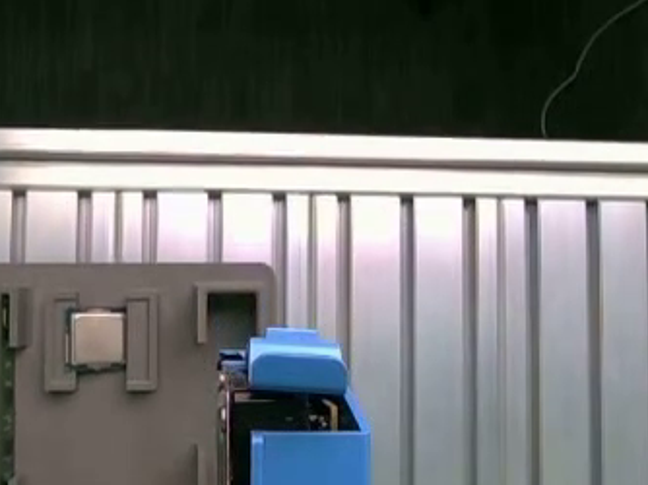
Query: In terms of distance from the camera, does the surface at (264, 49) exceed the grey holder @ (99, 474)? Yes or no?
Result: yes
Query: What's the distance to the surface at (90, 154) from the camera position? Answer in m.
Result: 0.458 meters
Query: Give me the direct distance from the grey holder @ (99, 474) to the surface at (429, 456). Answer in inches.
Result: 7.8 inches
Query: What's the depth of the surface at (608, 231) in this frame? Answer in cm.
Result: 50.7 centimeters
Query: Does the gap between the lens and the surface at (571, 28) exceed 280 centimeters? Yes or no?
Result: no
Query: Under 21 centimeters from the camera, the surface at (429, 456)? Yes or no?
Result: no
